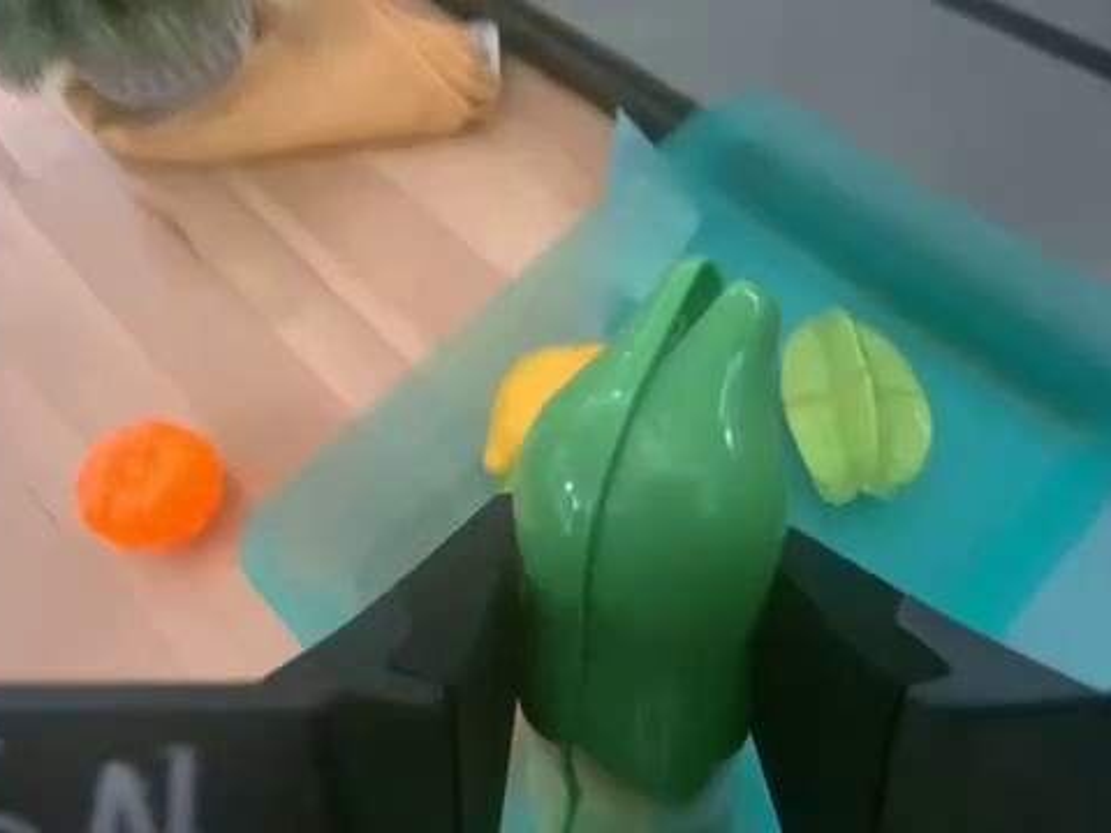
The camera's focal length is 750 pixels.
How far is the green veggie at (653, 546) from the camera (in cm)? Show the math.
True span ≈ 2.9 cm
Opposite edges: (520, 552), (783, 541)
Apparent span = √((783 - 520)² + (552 - 541)²) = 263 px
Depth = focal length × true span / apparent span = 750 × 2.9 / 263 = 8.3 cm
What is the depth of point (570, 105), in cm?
38.3
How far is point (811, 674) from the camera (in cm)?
7.6
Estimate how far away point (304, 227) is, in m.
0.370
